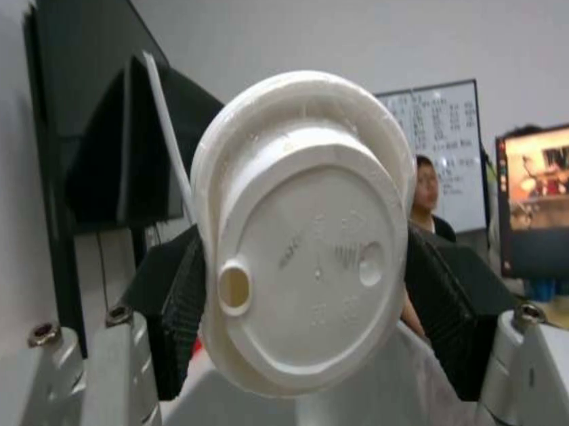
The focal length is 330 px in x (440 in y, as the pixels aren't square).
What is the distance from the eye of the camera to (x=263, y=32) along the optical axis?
8.091 feet

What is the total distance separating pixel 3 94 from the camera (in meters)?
0.772

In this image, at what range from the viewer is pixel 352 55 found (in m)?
2.421

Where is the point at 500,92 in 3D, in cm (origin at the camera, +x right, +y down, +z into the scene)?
(152.8, -64.0, 235.4)

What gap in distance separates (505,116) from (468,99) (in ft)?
1.004

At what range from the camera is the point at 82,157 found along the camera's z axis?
0.749 m

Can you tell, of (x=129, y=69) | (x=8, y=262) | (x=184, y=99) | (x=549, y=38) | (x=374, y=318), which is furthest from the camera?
(x=549, y=38)

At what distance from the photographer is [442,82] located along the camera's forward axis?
2378mm

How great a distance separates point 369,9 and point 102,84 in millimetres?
2060

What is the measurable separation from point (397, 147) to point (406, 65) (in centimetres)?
254.3

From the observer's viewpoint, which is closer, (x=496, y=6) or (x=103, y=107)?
(x=103, y=107)

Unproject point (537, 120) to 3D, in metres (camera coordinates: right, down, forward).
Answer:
(1.788, -0.493, 2.356)

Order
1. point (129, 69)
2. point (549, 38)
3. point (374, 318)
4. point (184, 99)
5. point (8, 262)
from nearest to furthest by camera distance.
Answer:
point (374, 318), point (8, 262), point (129, 69), point (184, 99), point (549, 38)

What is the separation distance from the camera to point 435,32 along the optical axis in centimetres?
236.0

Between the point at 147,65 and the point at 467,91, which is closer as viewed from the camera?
the point at 147,65

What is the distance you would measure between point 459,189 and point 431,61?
71.3 cm

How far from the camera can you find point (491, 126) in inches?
93.51

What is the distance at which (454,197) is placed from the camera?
2332 millimetres

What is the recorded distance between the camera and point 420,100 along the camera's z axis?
2.337 metres

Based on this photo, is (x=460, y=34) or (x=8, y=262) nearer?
(x=8, y=262)

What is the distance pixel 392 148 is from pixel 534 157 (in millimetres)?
1264

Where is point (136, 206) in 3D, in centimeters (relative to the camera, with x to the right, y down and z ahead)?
(-46.1, -1.4, 101.3)

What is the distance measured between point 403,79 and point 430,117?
287 millimetres
